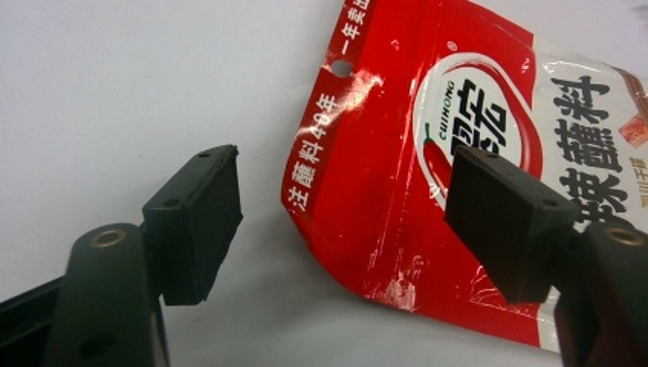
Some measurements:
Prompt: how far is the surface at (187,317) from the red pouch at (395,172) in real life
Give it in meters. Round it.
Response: It's about 0.08 meters.

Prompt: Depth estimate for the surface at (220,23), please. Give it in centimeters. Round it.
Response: It's roughly 15 centimeters from the lens.

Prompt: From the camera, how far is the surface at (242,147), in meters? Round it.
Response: The camera is 0.13 meters from the surface at (242,147).

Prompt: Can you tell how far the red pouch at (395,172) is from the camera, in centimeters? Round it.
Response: 12 centimeters, roughly.

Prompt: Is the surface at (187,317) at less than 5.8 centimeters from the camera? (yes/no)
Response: No.

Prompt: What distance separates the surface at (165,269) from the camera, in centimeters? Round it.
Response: The surface at (165,269) sits about 7 centimeters away.

